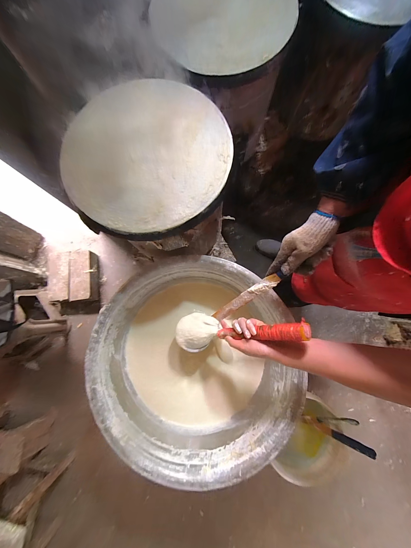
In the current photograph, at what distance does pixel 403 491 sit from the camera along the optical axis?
48.77 inches

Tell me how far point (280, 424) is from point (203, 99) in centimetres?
83.0

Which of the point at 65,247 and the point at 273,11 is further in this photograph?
the point at 65,247

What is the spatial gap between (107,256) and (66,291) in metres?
0.330

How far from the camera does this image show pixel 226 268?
57.8 centimetres

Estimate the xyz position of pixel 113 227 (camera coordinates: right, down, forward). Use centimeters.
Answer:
(-19.9, -10.1, 44.7)

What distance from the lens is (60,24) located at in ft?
2.041

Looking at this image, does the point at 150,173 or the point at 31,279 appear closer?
the point at 150,173

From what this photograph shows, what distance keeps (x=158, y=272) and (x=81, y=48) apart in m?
0.805

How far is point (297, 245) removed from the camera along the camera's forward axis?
40.2 cm

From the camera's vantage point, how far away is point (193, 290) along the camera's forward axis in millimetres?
715

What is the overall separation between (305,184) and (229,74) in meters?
1.067

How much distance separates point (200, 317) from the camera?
58.6cm

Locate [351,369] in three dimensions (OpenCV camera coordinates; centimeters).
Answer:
(24.1, 15.8, 34.2)

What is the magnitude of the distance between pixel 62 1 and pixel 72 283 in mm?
1166

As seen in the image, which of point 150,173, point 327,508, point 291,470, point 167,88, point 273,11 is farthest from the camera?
point 327,508

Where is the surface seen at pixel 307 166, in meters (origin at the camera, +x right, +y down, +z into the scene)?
(0.649, -0.688, 1.320)

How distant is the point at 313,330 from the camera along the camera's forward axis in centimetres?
134.9

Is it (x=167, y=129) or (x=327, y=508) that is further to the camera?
(x=327, y=508)

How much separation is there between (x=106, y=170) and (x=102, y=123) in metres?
0.110

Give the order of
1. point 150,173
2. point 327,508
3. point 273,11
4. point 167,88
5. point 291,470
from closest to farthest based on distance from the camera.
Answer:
point 150,173 < point 167,88 < point 273,11 < point 291,470 < point 327,508

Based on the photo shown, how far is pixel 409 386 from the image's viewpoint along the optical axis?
286 mm

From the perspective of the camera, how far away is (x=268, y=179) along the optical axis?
1.333 m
